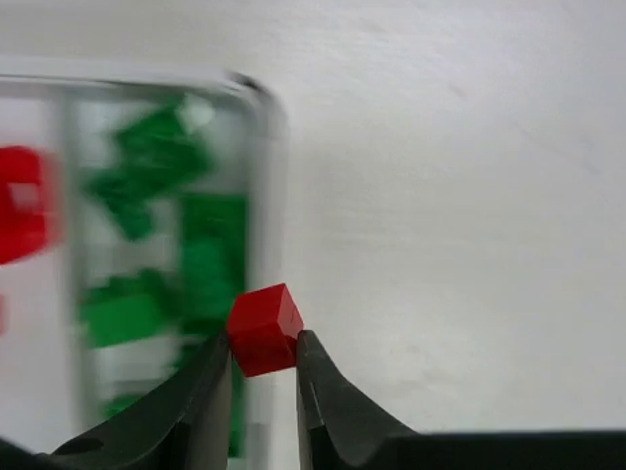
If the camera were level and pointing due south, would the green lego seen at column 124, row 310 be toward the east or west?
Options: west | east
east
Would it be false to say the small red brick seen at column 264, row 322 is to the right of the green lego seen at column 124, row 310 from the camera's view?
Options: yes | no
no
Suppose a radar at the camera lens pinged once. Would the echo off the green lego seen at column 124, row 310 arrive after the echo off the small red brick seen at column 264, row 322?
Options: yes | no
yes
